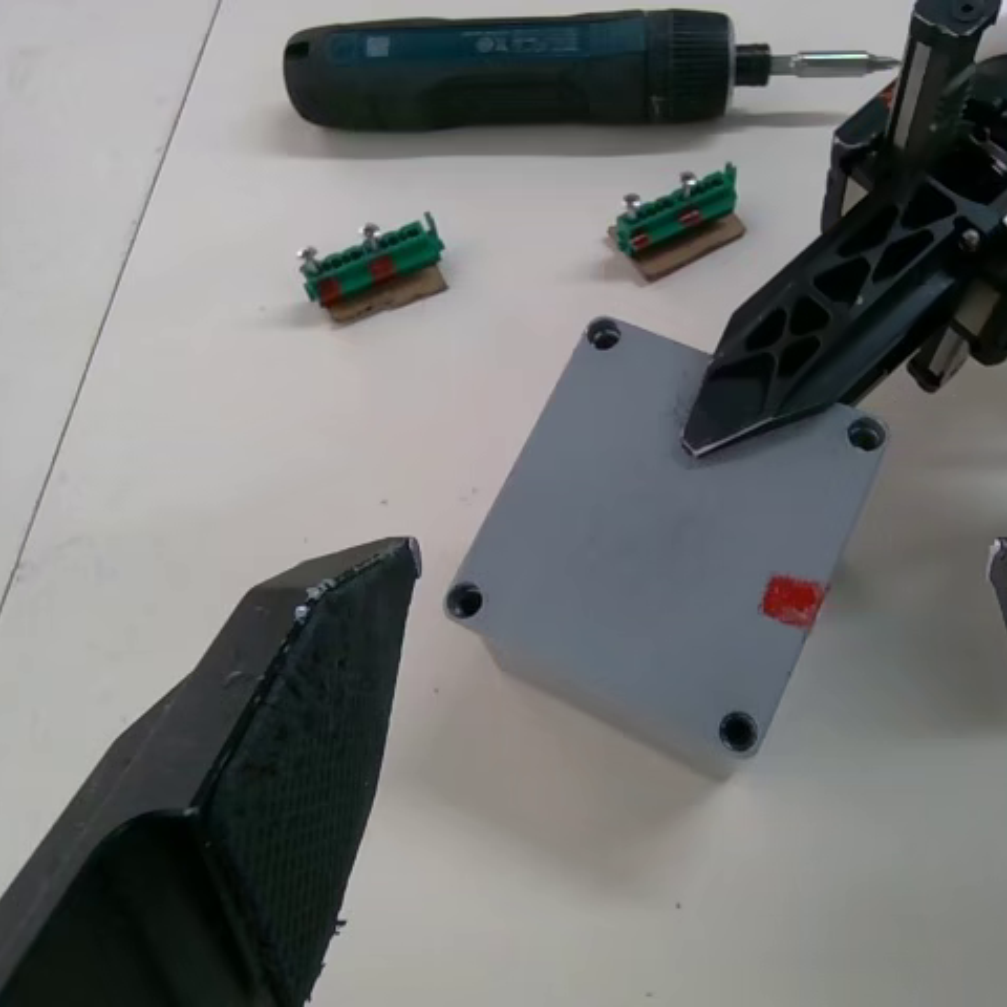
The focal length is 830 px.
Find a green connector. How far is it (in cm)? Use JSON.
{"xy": [703, 200], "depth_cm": 28.1}
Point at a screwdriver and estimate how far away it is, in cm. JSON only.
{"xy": [630, 63], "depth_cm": 29.7}
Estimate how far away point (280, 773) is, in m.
0.065
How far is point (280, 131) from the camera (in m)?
0.334
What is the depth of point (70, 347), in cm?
28.7
